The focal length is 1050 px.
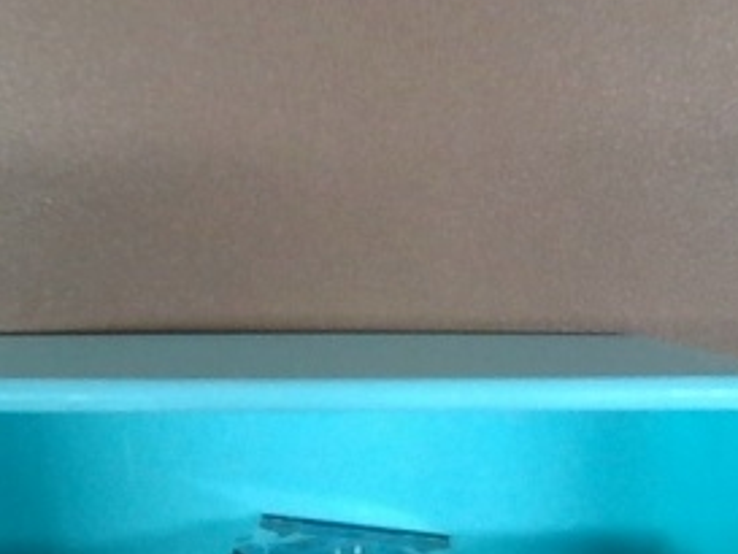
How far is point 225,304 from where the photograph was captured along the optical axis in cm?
17.2

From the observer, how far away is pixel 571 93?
0.167 meters

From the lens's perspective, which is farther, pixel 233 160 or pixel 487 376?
pixel 233 160

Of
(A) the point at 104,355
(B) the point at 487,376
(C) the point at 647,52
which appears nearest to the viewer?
(B) the point at 487,376

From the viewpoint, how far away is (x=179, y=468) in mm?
174

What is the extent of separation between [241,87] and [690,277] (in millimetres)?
77

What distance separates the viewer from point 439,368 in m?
0.113

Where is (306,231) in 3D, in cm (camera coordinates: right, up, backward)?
(-1.0, 0.7, -17.0)

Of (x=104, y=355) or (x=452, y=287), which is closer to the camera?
(x=104, y=355)

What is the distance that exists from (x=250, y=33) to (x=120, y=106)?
0.023 meters

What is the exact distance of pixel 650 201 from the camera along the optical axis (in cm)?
16.9

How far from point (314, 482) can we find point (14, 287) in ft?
0.191

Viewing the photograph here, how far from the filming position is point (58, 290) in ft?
0.563

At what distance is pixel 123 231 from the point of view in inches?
6.71

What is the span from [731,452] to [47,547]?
4.42 inches

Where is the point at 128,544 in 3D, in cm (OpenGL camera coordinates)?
(-4.1, -4.6, -17.5)

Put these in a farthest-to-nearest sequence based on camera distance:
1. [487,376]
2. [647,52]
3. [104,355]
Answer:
1. [647,52]
2. [104,355]
3. [487,376]

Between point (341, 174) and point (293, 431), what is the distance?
4.2 cm

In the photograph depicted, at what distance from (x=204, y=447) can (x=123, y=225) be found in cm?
3.8

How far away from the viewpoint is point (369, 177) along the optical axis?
16.9 cm

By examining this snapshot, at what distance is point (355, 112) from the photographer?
0.168 m

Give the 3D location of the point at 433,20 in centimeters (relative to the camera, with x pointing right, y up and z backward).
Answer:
(1.0, 3.9, -16.7)
